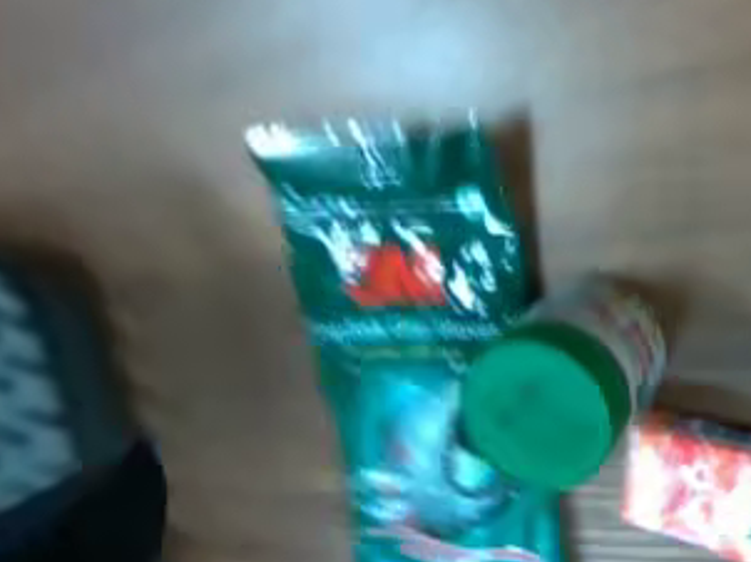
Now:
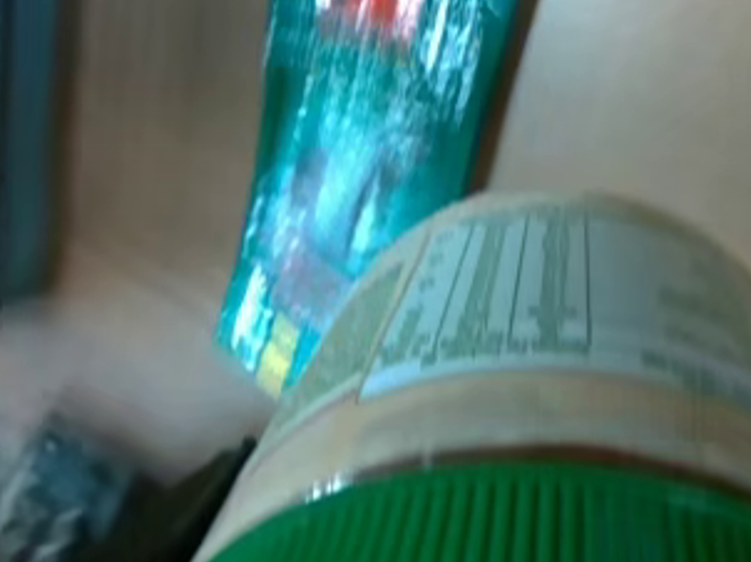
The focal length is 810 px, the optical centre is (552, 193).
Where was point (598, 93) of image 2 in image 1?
[622, 281]
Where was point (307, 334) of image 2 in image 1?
out of view
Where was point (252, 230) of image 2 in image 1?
[357, 504]
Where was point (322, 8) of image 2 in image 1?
[349, 298]
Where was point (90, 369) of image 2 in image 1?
out of view
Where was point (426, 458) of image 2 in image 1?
out of view
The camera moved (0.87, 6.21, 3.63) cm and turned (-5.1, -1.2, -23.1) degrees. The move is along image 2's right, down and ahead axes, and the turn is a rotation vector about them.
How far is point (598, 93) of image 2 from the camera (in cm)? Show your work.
Match in image 1: (622, 281)
Lens distortion: small
Corrected for the turn = (622, 281) rotated by (5.1, 1.2, 23.1) degrees = (612, 234)
Shift in y = 234 − 93 = 141 px
Pixels from centre = 234 − 193 = 41 px
Depth = (focal length × move down − pixels from centre × move ahead) ÷ shift = (810 × 6.21 − 41 × 3.63) ÷ 141 = (5030.1 − 148.83) ÷ 141 = 4881.27 ÷ 141 = 34.6 cm
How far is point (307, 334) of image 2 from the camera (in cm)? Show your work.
Match in image 1: out of view, so can't triangulate
Depth by eye ≈ 42.5 cm
